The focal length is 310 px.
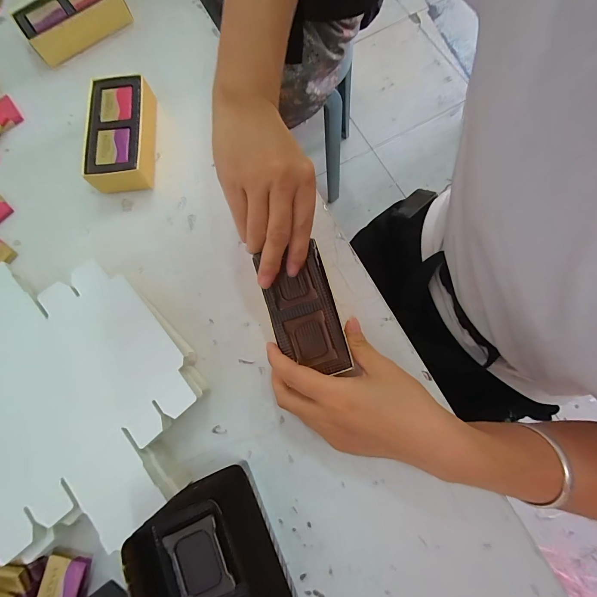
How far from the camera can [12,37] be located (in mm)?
387

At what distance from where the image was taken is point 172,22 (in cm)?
37.7

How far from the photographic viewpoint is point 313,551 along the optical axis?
0.244m

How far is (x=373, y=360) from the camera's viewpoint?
234 millimetres

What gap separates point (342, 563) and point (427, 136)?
1.274 meters

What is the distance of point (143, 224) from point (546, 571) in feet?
1.474

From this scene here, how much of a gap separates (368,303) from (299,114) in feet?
1.987

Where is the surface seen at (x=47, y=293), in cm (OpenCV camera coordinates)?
(-21.4, -0.4, 26.7)

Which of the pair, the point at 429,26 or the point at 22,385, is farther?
the point at 429,26

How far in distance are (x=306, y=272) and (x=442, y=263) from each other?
8.78 inches

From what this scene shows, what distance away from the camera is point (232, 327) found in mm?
289

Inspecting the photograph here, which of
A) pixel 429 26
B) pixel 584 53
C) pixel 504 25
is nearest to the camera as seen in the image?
pixel 584 53

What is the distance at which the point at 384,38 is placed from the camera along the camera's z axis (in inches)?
50.53

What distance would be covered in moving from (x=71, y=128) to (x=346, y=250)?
341 mm

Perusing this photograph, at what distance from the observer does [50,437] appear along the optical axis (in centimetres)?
24.2

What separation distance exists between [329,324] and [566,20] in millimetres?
222

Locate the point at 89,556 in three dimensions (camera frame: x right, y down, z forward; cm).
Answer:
(-16.8, 20.7, 25.2)

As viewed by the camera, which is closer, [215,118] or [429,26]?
[215,118]

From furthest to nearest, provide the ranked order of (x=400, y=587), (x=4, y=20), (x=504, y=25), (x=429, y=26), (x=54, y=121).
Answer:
(x=429, y=26) → (x=4, y=20) → (x=54, y=121) → (x=400, y=587) → (x=504, y=25)

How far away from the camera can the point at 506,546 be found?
0.237m

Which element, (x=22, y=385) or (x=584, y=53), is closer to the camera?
(x=584, y=53)

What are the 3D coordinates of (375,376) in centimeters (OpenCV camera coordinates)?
(5.5, 5.6, 22.4)

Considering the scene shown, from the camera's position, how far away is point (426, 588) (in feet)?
0.765
